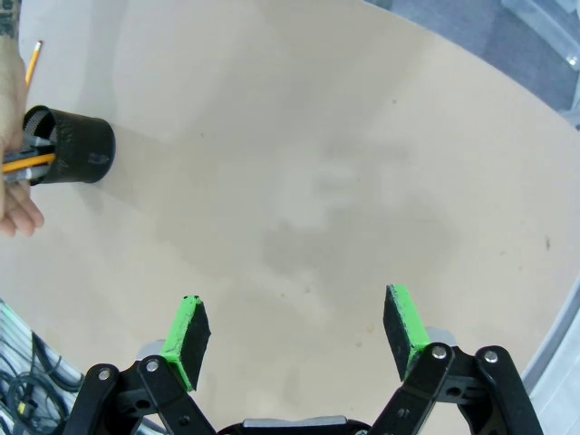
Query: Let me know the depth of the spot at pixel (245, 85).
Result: About 317 millimetres.
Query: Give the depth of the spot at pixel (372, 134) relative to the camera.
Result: About 308 millimetres.
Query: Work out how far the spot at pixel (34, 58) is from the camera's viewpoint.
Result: About 340 millimetres.
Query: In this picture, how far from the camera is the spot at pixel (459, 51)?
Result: About 286 millimetres.
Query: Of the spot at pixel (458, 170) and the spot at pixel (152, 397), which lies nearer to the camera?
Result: The spot at pixel (152, 397).
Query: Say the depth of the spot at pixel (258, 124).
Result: About 320 millimetres.
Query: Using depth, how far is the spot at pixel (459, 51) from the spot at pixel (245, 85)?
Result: About 233 millimetres.
